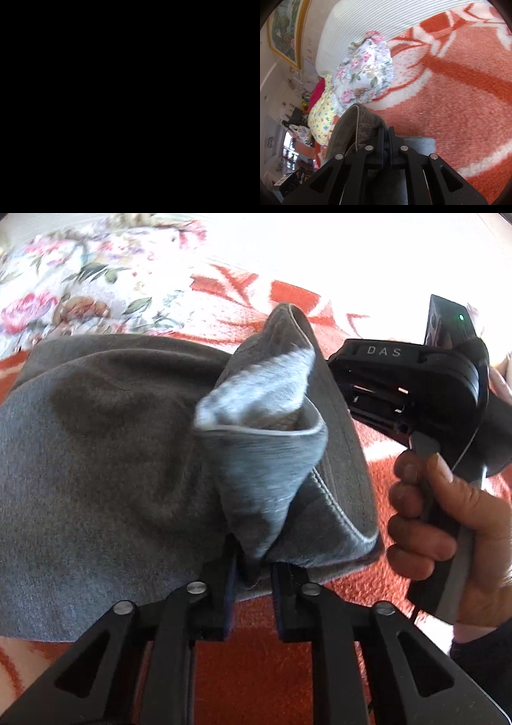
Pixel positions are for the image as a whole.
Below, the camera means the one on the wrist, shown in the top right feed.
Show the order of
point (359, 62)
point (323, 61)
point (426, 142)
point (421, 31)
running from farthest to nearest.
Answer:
1. point (323, 61)
2. point (359, 62)
3. point (421, 31)
4. point (426, 142)

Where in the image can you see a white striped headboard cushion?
(370,20)

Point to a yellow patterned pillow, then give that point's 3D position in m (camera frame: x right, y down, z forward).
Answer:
[321,113], at (-0.436, 0.065, 0.558)

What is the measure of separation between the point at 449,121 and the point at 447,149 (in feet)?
0.138

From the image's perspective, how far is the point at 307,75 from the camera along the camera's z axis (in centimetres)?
115.2

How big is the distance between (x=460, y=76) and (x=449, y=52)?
7.4 centimetres

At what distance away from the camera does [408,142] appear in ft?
0.364

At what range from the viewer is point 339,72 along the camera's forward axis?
0.500m

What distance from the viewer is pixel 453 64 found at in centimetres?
14.5

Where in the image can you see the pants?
(356,126)

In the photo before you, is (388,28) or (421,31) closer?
(421,31)

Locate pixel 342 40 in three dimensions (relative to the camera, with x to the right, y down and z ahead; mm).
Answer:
(-212, -312, 368)

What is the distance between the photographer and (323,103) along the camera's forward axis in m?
0.615

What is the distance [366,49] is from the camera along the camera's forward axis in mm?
350

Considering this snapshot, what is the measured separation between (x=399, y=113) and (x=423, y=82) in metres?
0.090

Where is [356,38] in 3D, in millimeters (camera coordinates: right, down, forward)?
(-130, -297, 357)

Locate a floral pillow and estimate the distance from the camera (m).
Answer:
(366, 73), 0.340 m

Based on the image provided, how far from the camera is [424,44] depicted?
0.909 feet

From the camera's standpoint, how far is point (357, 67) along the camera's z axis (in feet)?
1.228

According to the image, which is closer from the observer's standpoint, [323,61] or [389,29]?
[389,29]

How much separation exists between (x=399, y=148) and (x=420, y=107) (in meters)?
0.120
